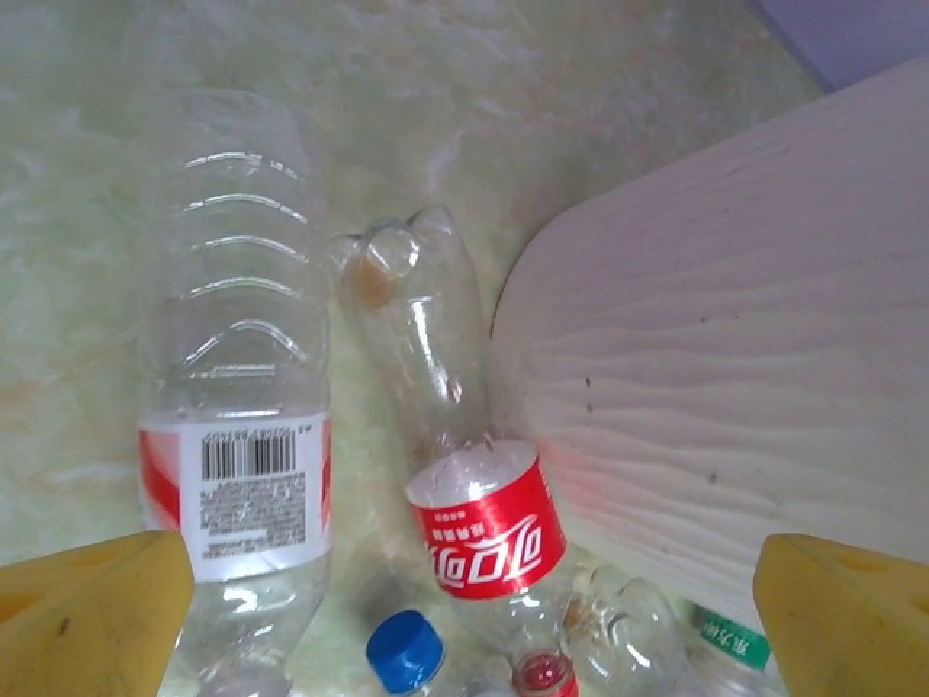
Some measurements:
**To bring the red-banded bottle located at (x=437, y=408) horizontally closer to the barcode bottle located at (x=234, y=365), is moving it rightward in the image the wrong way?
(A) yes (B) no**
(A)

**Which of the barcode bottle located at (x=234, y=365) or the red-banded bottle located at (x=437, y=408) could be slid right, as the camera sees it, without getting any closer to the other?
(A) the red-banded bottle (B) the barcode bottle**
(A)

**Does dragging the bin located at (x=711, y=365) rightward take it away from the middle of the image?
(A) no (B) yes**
(B)

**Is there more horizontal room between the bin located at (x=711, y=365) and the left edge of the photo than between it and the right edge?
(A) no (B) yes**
(B)

